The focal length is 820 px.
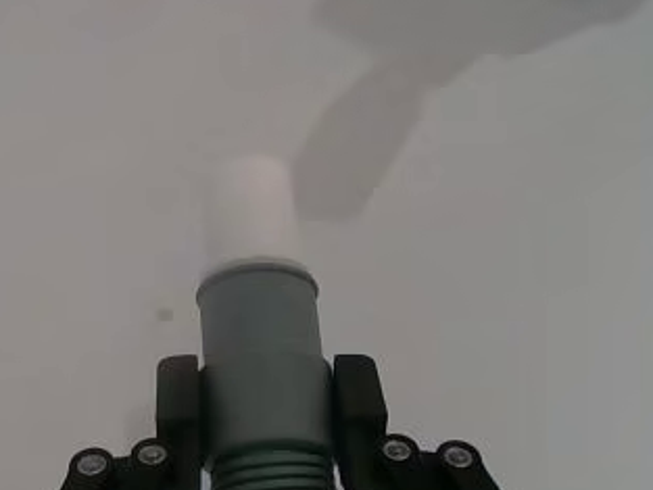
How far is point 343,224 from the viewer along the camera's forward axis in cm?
27.7

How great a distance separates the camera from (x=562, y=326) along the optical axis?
0.251m

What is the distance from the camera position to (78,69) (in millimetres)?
330

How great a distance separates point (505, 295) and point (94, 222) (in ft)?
0.462

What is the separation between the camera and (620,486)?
22.3 centimetres

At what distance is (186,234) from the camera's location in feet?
0.916

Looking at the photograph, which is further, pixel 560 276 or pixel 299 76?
pixel 299 76

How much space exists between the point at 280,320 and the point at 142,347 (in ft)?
0.362

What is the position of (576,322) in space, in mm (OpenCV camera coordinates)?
(73, 23, 251)

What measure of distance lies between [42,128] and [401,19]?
0.146 meters

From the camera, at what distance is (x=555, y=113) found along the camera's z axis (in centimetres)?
29.6

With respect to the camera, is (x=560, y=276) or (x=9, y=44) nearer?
(x=560, y=276)

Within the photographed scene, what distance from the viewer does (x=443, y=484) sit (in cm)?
13.8

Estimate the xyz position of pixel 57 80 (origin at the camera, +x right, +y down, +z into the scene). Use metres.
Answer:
(-0.109, -0.067, 0.328)

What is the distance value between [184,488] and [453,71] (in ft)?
0.706

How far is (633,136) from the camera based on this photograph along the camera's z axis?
0.288m

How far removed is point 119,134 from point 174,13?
0.223ft

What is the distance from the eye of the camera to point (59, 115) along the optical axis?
316mm

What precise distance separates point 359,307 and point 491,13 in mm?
137

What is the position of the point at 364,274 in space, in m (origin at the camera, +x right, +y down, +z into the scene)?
(0.011, 0.010, 0.265)

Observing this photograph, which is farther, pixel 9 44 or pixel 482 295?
pixel 9 44
